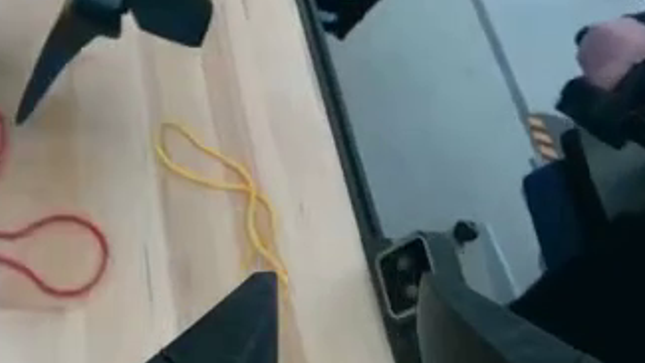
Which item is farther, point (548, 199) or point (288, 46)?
point (548, 199)

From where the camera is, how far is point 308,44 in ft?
1.652

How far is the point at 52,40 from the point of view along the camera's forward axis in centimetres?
31.2

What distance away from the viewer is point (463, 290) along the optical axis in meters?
0.098

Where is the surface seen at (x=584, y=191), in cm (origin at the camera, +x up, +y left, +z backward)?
(-1.8, -46.5, -116.3)

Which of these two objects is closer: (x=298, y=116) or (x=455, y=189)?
(x=298, y=116)

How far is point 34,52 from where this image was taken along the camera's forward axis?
36.0cm

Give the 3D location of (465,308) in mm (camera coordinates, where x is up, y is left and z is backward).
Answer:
(-18, -20, -91)

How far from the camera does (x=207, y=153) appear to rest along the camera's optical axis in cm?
39.6

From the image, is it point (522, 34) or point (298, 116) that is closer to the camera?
point (298, 116)

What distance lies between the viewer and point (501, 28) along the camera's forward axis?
2.612m

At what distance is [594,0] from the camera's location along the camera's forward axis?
3313mm

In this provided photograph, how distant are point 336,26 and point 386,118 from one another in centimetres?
112.0

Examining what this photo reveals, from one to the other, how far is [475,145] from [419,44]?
1.313 ft

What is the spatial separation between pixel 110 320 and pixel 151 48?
7.22 inches

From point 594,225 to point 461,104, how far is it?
1094 millimetres

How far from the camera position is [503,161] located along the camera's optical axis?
2151mm
